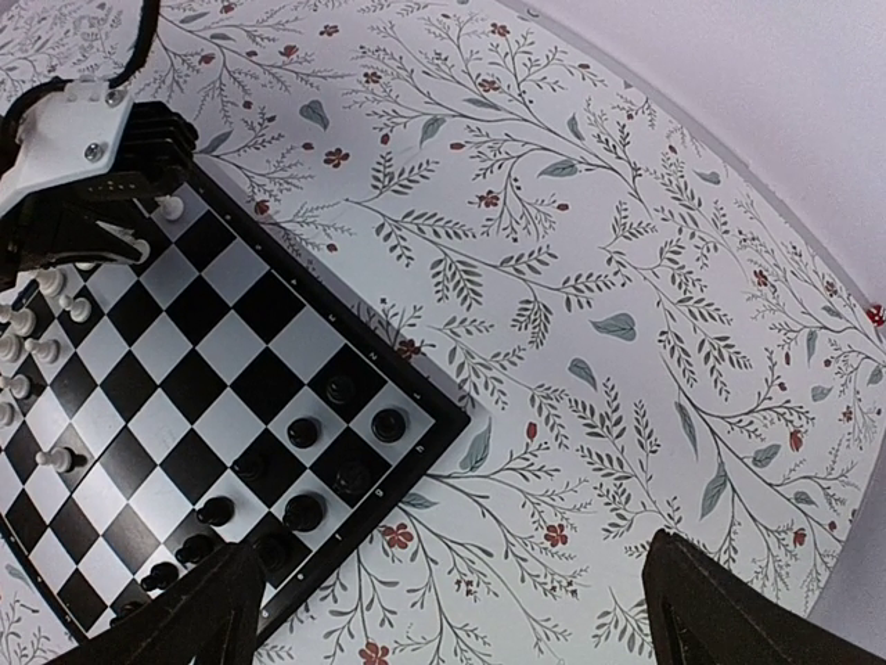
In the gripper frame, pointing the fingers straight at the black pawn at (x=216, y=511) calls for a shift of 120 mm left and 90 mm down.
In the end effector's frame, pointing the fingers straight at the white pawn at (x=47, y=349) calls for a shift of 251 mm left and 20 mm down.
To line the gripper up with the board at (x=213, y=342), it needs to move 131 mm left.
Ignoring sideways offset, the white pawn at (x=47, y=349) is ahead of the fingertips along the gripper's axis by 136 mm.
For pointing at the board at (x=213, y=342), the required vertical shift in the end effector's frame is down.
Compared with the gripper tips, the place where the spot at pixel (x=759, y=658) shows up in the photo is lower.
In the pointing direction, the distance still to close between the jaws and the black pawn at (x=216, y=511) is 92 mm.
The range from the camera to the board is 244 mm.
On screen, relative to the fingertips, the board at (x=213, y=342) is higher.
